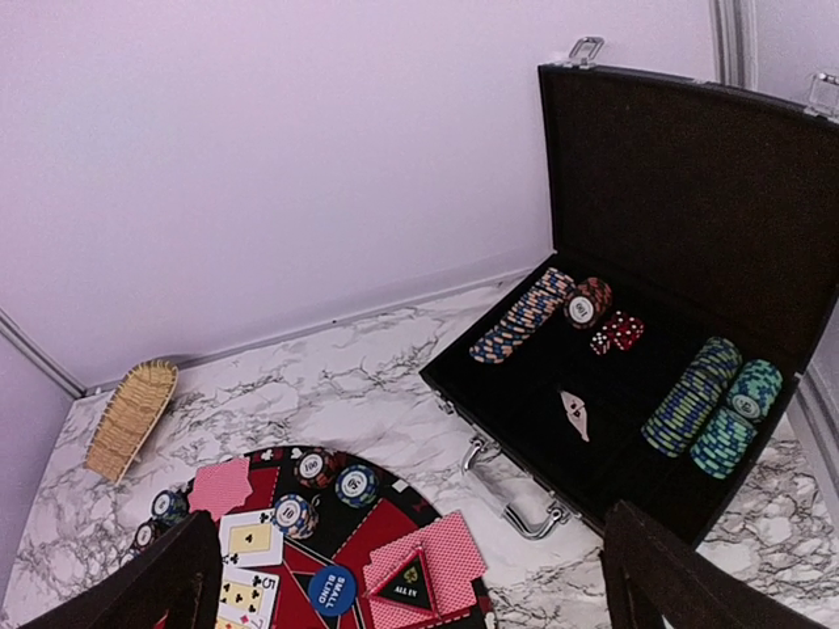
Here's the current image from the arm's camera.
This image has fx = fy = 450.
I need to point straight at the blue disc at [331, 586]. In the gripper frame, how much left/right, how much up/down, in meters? You'd move 0.069m left and 0.281m down.
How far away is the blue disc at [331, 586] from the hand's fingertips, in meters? Around 0.323m to the blue disc at [331, 586].
